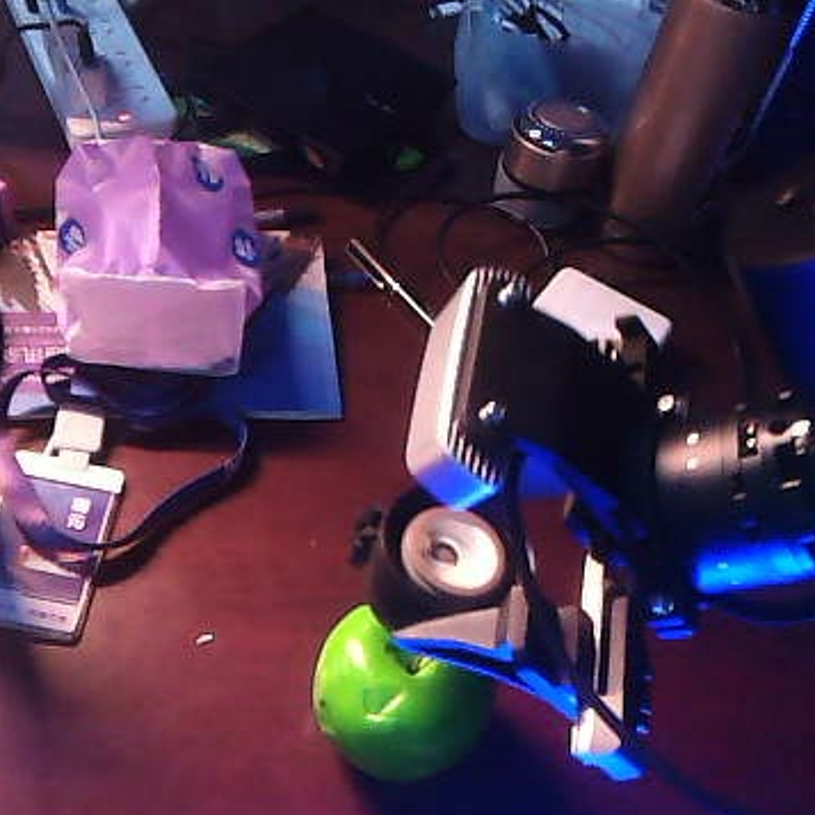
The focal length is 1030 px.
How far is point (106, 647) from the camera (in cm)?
51.4
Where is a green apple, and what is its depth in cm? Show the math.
Position in the image: (405, 715)
Endpoints: (318, 661), (467, 750)
Apparent size = √((467 − 318)² + (750 − 661)²) = 174 px
Actual size ≈ 7.5 cm
Distance from the camera = focal length × actual size ÷ apparent size = 1030 × 7.5 ÷ 174 = 44.4 cm
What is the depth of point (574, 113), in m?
0.689
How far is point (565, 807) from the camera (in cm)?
48.9
